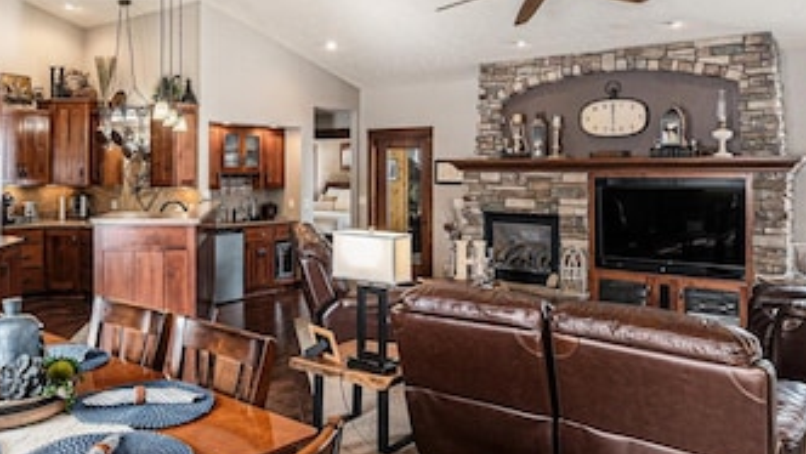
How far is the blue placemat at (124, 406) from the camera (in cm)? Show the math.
Edge pixels: (73, 405), (214, 404)
True size ~ 35.9 cm
Size in pixels = sqrt((214 - 73)**2 + (405 - 404)**2) = 141 px
Focal length ~ 740 px
Depth = focal length * true size / size in pixels = 740 * 35.9 / 141 = 188.4 cm
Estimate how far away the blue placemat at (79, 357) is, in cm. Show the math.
Edge pixels: (45, 345), (106, 364)
True size ~ 20.6 cm
Size in pixels = sqrt((106 - 45)**2 + (364 - 345)**2) = 64 px
Depth = focal length * true size / size in pixels = 740 * 20.6 / 64 = 238.2 cm
